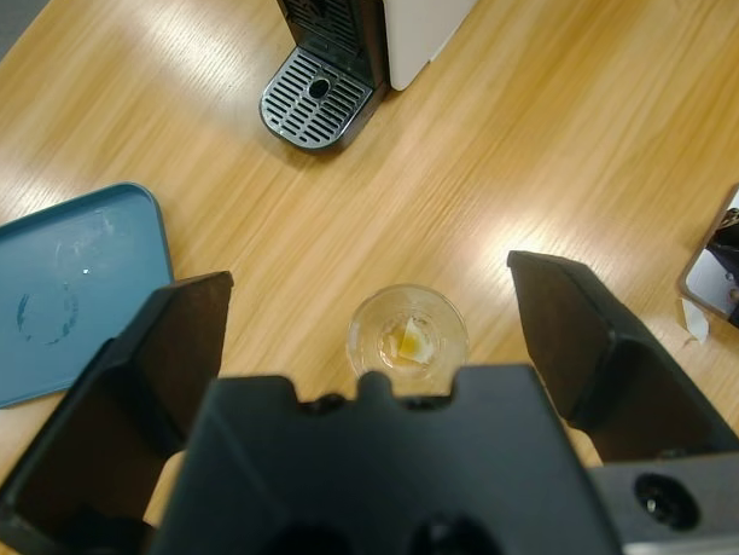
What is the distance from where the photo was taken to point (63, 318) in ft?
1.067

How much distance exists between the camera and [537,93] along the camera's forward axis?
0.312 metres

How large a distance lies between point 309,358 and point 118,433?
0.220m

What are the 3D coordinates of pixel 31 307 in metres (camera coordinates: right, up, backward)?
(-0.317, -0.028, -0.332)

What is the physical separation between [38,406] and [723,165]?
0.617 m

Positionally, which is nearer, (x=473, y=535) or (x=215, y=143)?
(x=473, y=535)

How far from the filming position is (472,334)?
28.0 centimetres

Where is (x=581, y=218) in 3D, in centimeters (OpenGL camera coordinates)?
(16.9, 4.7, -28.7)

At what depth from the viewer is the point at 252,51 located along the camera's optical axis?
354 mm

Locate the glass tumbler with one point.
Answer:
(408, 335)

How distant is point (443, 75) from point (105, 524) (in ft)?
1.189

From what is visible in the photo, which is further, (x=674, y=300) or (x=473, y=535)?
(x=674, y=300)

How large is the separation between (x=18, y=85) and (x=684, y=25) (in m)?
0.656

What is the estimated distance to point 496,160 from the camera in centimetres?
30.5

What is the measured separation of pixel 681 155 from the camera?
28.7cm

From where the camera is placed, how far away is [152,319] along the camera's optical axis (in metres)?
0.085

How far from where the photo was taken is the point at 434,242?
29.8 cm

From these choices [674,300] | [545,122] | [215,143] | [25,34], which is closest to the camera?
[674,300]
